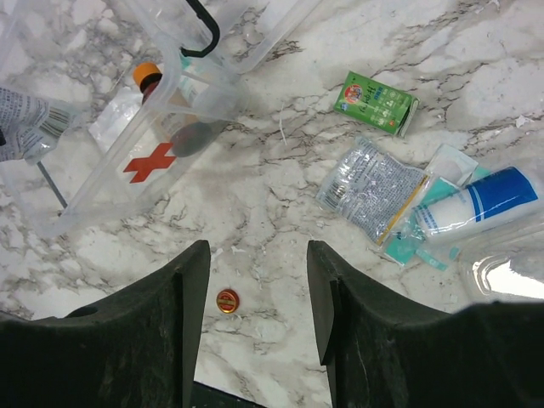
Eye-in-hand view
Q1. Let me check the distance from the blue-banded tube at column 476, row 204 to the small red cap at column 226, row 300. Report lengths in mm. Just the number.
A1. 258

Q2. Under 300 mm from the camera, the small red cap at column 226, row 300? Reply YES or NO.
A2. NO

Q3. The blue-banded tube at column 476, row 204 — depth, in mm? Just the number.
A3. 233

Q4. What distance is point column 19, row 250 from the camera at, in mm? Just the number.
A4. 525

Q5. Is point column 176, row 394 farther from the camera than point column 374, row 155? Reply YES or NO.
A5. NO

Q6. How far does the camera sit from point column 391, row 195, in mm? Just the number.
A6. 276

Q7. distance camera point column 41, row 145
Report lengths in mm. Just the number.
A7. 242

